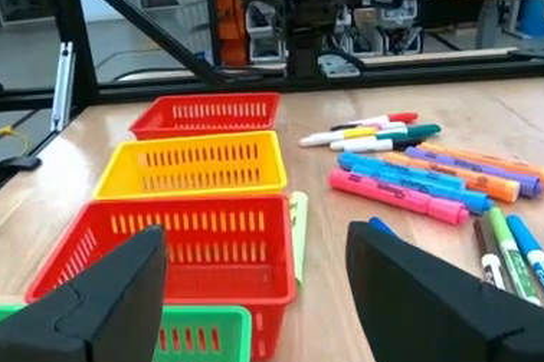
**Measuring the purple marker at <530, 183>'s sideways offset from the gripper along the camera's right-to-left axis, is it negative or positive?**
negative

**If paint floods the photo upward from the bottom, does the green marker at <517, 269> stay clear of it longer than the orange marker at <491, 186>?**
no

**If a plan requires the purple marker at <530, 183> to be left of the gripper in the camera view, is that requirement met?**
no

